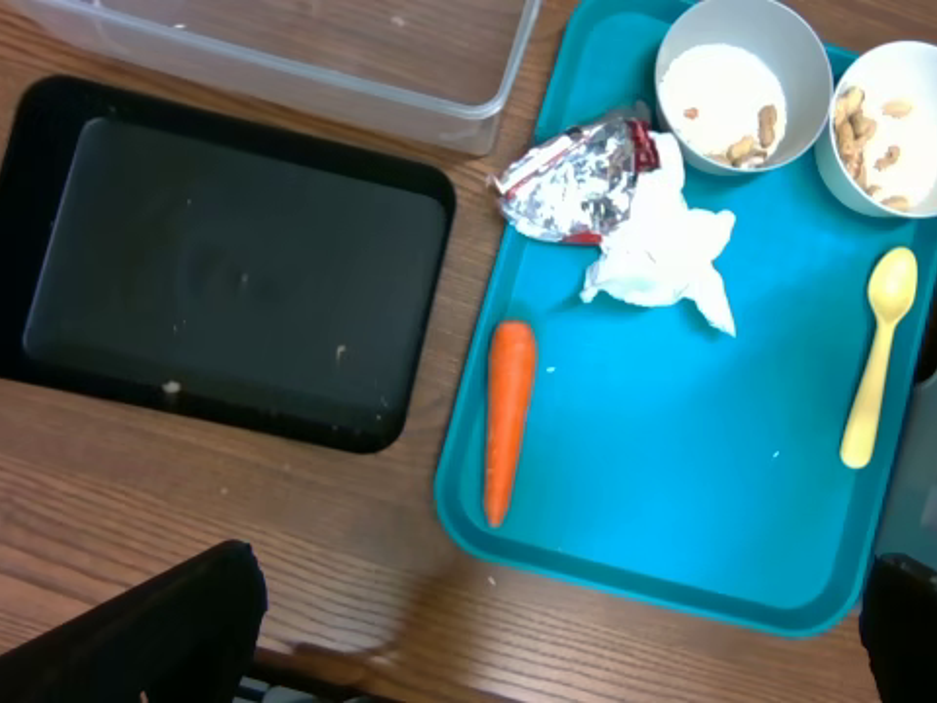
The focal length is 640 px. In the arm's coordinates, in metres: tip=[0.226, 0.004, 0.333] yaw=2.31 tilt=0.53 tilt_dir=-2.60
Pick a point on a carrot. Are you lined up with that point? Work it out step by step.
Carrot: at (512, 352)
Spot straight below the gripper: (505, 433)
Gap right in the picture ≈ 0.003 m
Gap up in the picture ≈ 0.053 m
Picture right, in the arm's axes = (cos(yaw), sin(yaw)) = (cos(2.31), sin(2.31)) = (-0.674, 0.739)
Picture up, in the arm's axes = (-sin(yaw), cos(yaw)) = (-0.739, -0.674)
Move = gap right · picture right + gap up · picture up = 0.003 · (-0.674, 0.739) + 0.053 · (-0.739, -0.674) = (-0.041, -0.034) m
Target = tip + move = (0.226, 0.004) + (-0.041, -0.034) = (0.185, -0.030) m
Length of the move = √((-0.041)² + (-0.034)²) = 0.053 m
Lined up (within 0.02 m)? 0.053 ≥ 0.02, so no
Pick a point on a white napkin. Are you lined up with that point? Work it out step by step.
White napkin: at (651, 270)
Spot straight below the gripper: (505, 433)
Gap right in the picture ≈ 0.093 m
Gap up in the picture ≈ 0.108 m
Picture right, in the arm's axes = (cos(yaw), sin(yaw)) = (cos(2.31), sin(2.31)) = (-0.674, 0.739)
Picture up, in the arm's axes = (-sin(yaw), cos(yaw)) = (-0.739, -0.674)
Move = gap right · picture right + gap up · picture up = 0.093 · (-0.674, 0.739) + 0.108 · (-0.739, -0.674) = (-0.142, -0.004) m
Target = tip + move = (0.226, 0.004) + (-0.142, -0.004) = (0.084, 0.000) m
Length of the move = √((-0.142)² + (-0.004)²) = 0.142 m
Lined up (within 0.02 m)? 0.142 ≥ 0.02, so no
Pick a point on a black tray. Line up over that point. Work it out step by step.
Black tray: at (213, 247)
Spot straight below the gripper: (505, 433)
Gap right in the picture ≈ -0.195 m
Gap up in the picture ≈ 0.122 m
Picture right, in the arm's axes = (cos(yaw), sin(yaw)) = (cos(2.31), sin(2.31)) = (-0.674, 0.739)
Picture up, in the arm's axes = (-sin(yaw), cos(yaw)) = (-0.739, -0.674)
Move = gap right · picture right + gap up · picture up = -0.195 · (-0.674, 0.739) + 0.122 · (-0.739, -0.674) = (0.041, -0.226) m
Target = tip + move = (0.226, 0.004) + (0.041, -0.226) = (0.267, -0.222) m
Length of the move = √(0.041² + (-0.226)²) = 0.230 m
Lined up before the move (within 0.02 m)? 0.230 ≥ 0.02, so no
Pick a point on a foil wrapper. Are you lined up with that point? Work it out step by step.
Foil wrapper: at (569, 186)
Spot straight below the gripper: (505, 433)
Gap right in the picture ≈ 0.039 m
Gap up in the picture ≈ 0.161 m
Picture right, in the arm's axes = (cos(yaw), sin(yaw)) = (cos(2.31), sin(2.31)) = (-0.674, 0.739)
Picture up, in the arm's axes = (-sin(yaw), cos(yaw)) = (-0.739, -0.674)
Move = gap right · picture right + gap up · picture up = 0.039 · (-0.674, 0.739) + 0.161 · (-0.739, -0.674) = (-0.145, -0.080) m
Target = tip + move = (0.226, 0.004) + (-0.145, -0.080) = (0.081, -0.076) m
Length of the move = √((-0.145)² + (-0.080)²) = 0.166 m
Lined up (within 0.02 m)? 0.166 ≥ 0.02, so no
